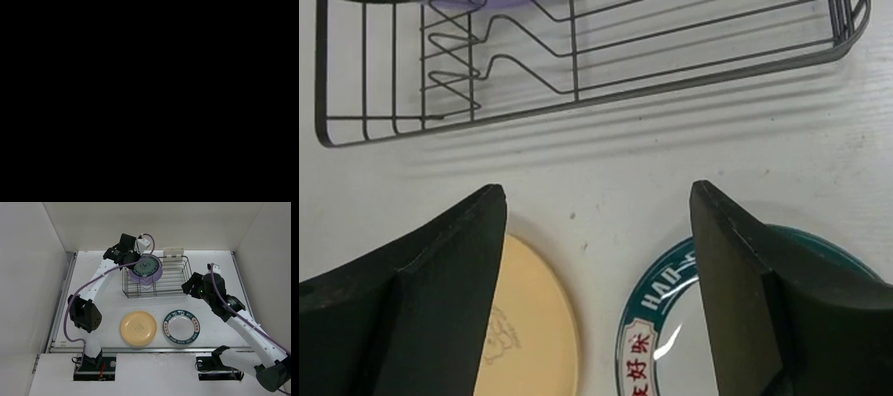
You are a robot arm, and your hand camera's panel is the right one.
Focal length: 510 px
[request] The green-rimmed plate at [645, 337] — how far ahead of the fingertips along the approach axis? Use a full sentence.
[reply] Looking down the gripper's axis, the fingertips are behind the green-rimmed plate at [645, 337] by 0.035 meters.
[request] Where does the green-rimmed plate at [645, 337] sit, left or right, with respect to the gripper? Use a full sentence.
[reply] To grasp the green-rimmed plate at [645, 337], the jaws have to slide right.
